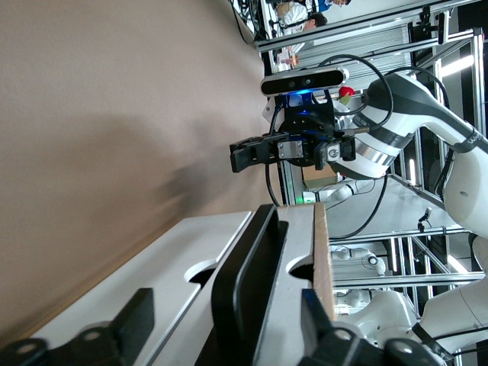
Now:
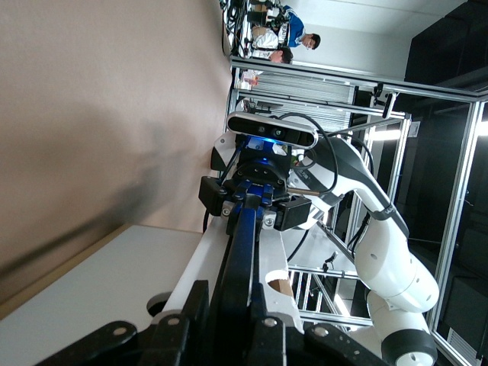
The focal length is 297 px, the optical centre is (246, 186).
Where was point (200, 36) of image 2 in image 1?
[210, 32]
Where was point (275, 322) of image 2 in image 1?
on the gripper
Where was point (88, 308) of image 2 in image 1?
[138, 284]
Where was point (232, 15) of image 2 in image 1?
[244, 2]
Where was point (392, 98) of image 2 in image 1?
[445, 18]
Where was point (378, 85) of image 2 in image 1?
[424, 9]
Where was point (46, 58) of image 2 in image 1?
[55, 90]
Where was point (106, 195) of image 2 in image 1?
[150, 195]
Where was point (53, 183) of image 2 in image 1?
[93, 191]
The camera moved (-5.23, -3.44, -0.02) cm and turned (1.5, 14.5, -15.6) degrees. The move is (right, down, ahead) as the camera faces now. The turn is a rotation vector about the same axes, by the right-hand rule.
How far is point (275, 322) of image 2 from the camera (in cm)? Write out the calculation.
Same point in image 1: it moves with the camera, so can't triangulate
Estimated depth ≈ 11.6 cm
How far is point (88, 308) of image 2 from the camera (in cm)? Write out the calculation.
Same point in image 1: (138, 284)
Lens distortion: small
Corrected for the turn = (138, 284) rotated by (-1.5, -14.5, 15.6) degrees = (12, 259)
Shift in x = 12 - 88 = -76 px
Pixels from centre = 12 - 246 = -234 px
Depth = (focal length × move right - pixels from centre × move ahead) / shift = (297 × (-5.23) - (-234) × (-0.02)) / (-76) = (-1553.31 - 4.68) / (-76) = -1557.99 / (-76) = 20.5 cm
